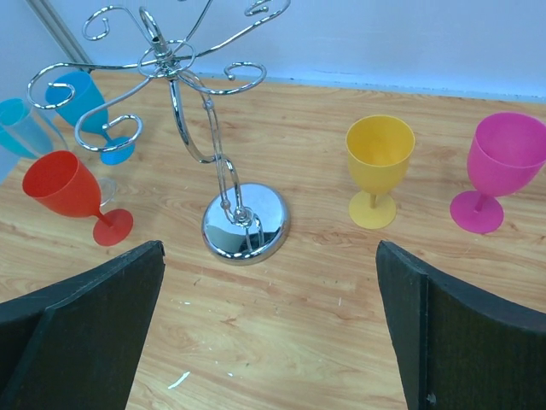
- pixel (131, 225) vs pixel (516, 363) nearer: pixel (516, 363)
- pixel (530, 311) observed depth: 8 cm
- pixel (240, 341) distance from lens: 51 cm
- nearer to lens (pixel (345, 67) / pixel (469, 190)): pixel (469, 190)
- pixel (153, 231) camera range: 64 cm
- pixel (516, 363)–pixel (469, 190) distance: 57 cm
